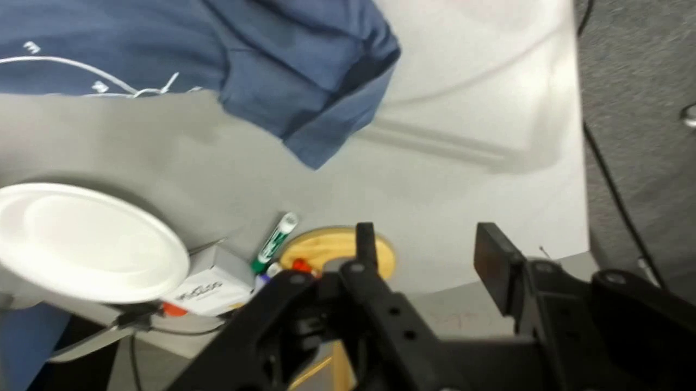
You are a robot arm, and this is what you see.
1. Distance of the green-and-white marker @ (274,243) from the lens? Give it in centimeters.
Approx. 49.9 centimetres.
2. Depth to the gray table @ (463,206), please. Give it in centimeters.
Approx. 48.3 centimetres.
3. Which of the white plate @ (92,244) and the rumpled blue T-shirt @ (293,64) is at the greater distance from the camera?
The white plate.
4. Can you tell how far point (241,112) is from the camera? Give it in centimeters.
Approx. 35.9 centimetres.
5. If I'm looking through this camera, how far away is point (55,176)? Give it in centimeters.
Approx. 40.9 centimetres.
6. What's the depth to point (15,241)? Give it in centimeters.
Approx. 47.9 centimetres.
